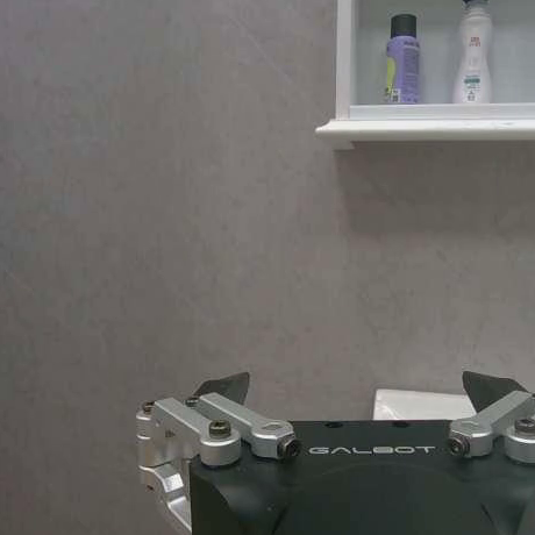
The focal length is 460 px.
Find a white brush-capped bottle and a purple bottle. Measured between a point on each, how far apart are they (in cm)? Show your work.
White brush-capped bottle: at (472, 88), depth ~ 59.2 cm
Purple bottle: at (402, 51), depth ~ 58.7 cm
Offset across the image ~ 10.3 cm
Depth offset = 59.2 - 58.7 = 0.5 cm
Straight-line distance = sqrt(offset across the image**2 + depth offset**2) = sqrt(10.3**2 + 0.5**2) = 10.3 cm
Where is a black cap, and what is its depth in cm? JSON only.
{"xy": [405, 22], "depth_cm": 58.7}
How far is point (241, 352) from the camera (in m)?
0.764
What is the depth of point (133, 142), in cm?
74.1
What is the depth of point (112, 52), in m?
0.726
